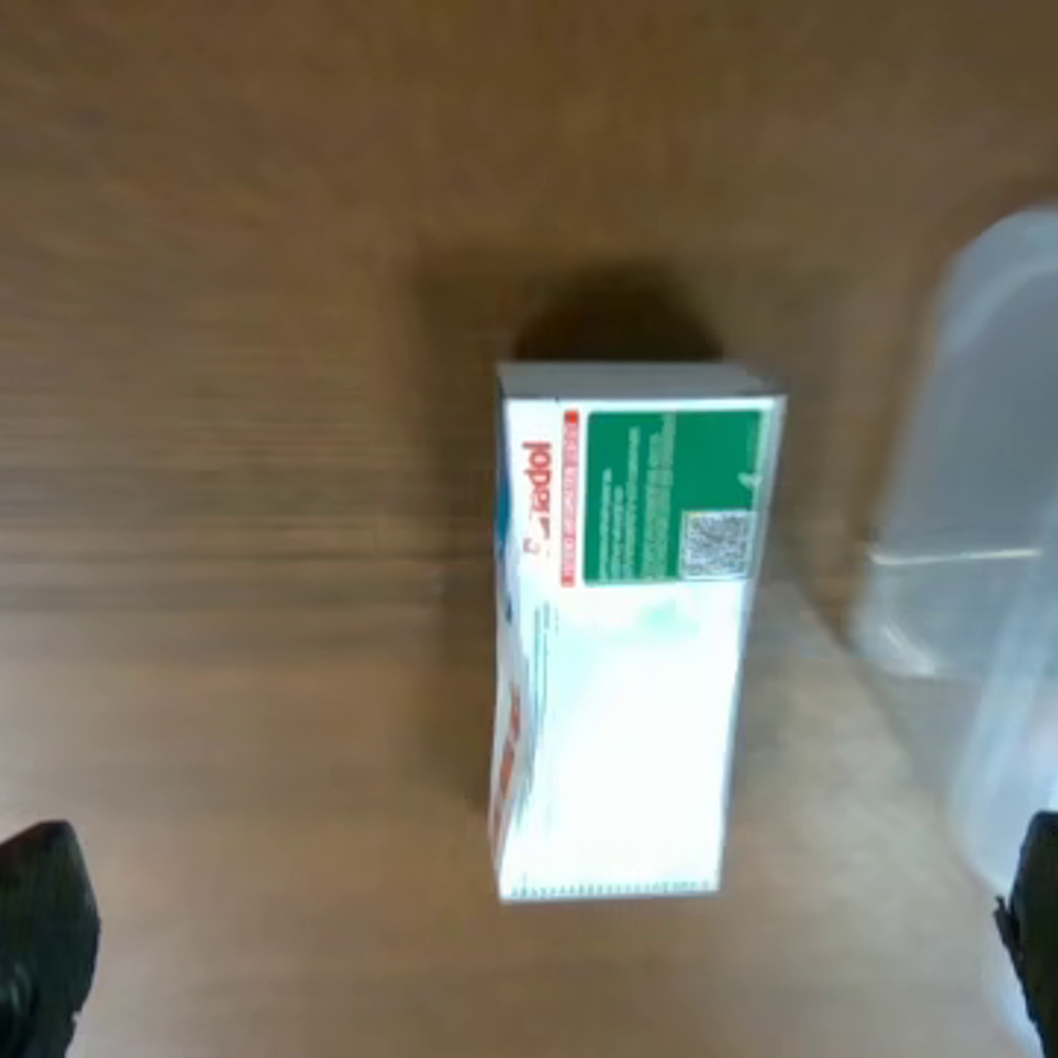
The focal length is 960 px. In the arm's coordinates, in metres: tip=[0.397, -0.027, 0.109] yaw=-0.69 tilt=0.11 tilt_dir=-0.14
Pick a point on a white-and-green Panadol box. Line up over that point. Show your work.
White-and-green Panadol box: pixel (639, 442)
Where the gripper would land: (514, 528)
Gap right in the picture ≈ 0.022 m
Gap up in the picture ≈ 0.016 m
Picture right, in the arm's axes = (cos(yaw), sin(yaw)) = (cos(-0.69), sin(-0.69)) = (0.771, -0.637)
Picture up, in the arm's axes = (-sin(yaw), cos(yaw)) = (0.637, 0.771)
Move = gap right * picture right + gap up * picture up = 0.022 * (0.771, -0.637) + 0.016 * (0.637, 0.771) = (0.027, -0.002) m
Goal = tip + move = (0.397, -0.027) + (0.027, -0.002) = (0.424, -0.029) m
Length of the move = sqrt(0.027^2 + (-0.002)^2) = 0.027 m
Lined up before moving (within 0.02 m)? 0.027 >= 0.02, so no
